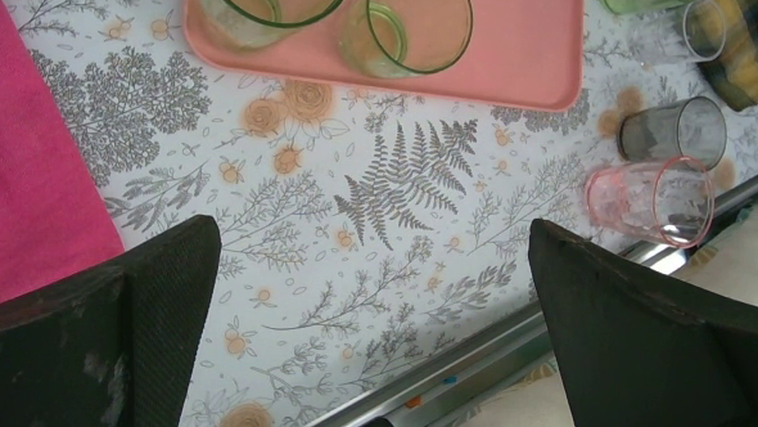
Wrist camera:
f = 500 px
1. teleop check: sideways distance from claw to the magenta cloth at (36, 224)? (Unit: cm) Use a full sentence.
Centering the tool tip on the magenta cloth calls for a sideways translation of 21.3cm to the left.
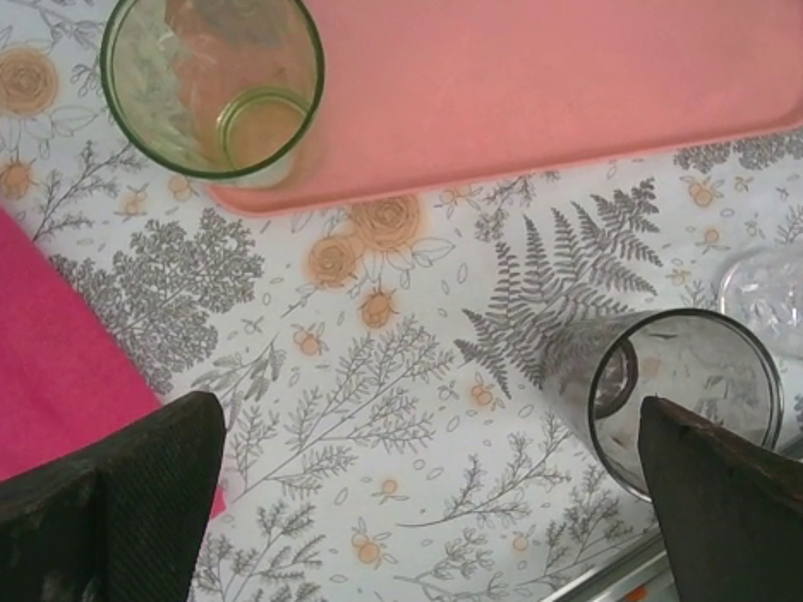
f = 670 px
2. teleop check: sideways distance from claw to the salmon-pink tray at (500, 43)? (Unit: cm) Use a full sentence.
Centering the tool tip on the salmon-pink tray calls for a sideways translation of 4.1cm to the right.
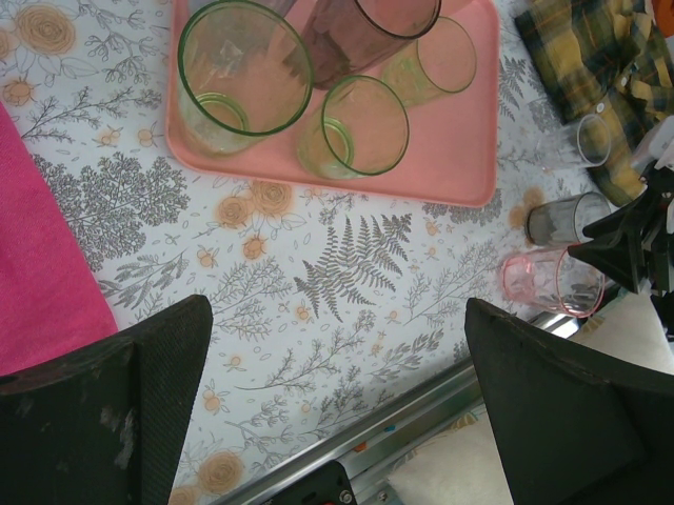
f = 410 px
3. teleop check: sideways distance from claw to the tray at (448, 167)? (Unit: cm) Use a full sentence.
Centering the tool tip on the tray calls for a sideways translation of 13.2cm to the right.
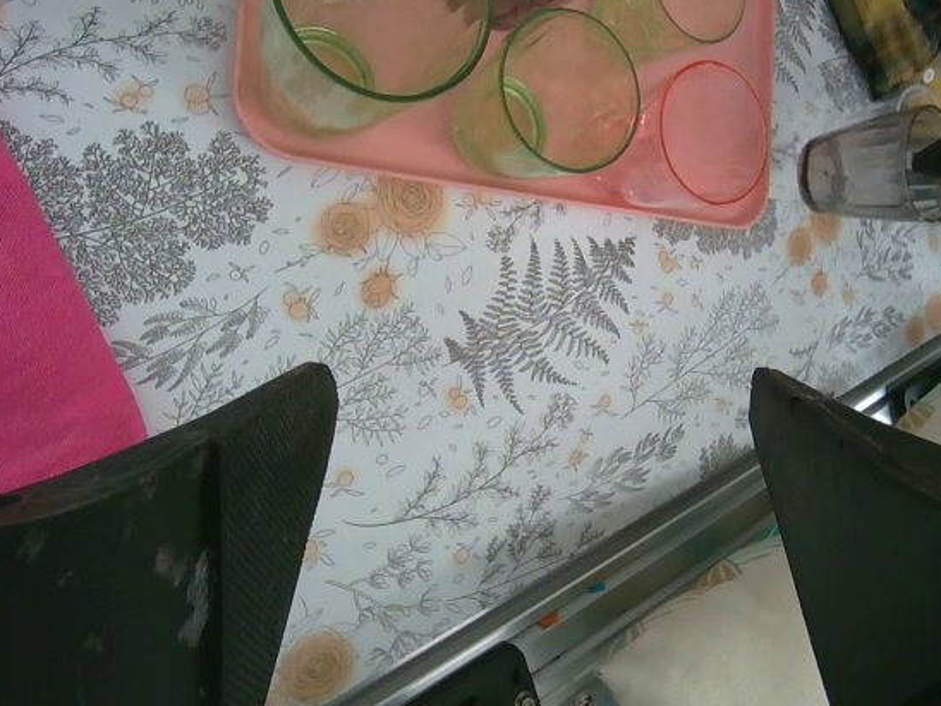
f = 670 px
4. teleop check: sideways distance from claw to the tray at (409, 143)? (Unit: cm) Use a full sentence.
Centering the tool tip on the tray calls for a sideways translation of 7.7cm to the left.
